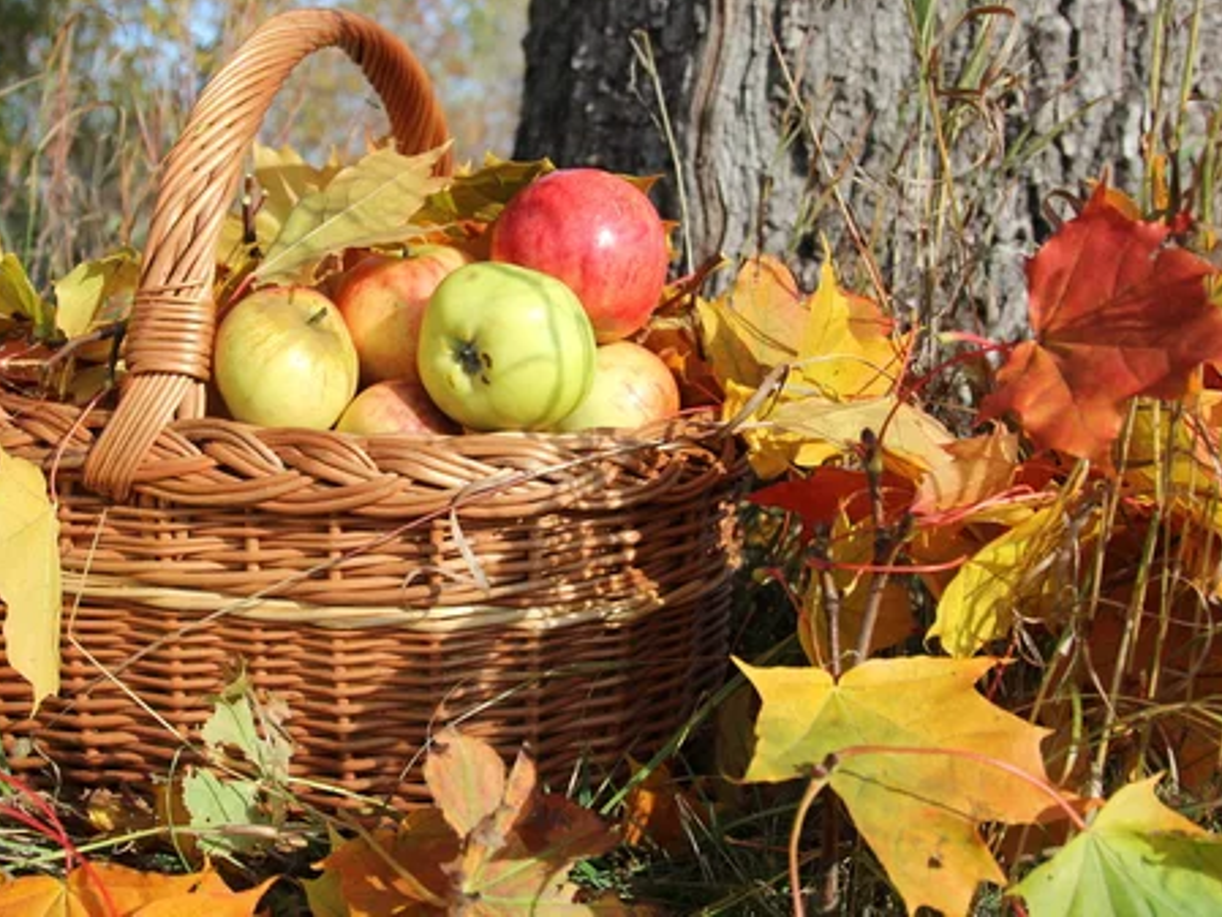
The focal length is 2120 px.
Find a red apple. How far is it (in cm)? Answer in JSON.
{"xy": [589, 243], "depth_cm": 98.7}
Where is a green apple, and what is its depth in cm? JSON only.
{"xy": [504, 349], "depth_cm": 91.5}
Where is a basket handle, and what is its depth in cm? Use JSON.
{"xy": [205, 210], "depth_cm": 93.5}
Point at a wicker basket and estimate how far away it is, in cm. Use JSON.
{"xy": [336, 534], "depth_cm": 89.4}
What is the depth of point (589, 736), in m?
0.952
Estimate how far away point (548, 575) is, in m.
0.910
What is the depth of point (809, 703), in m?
0.782
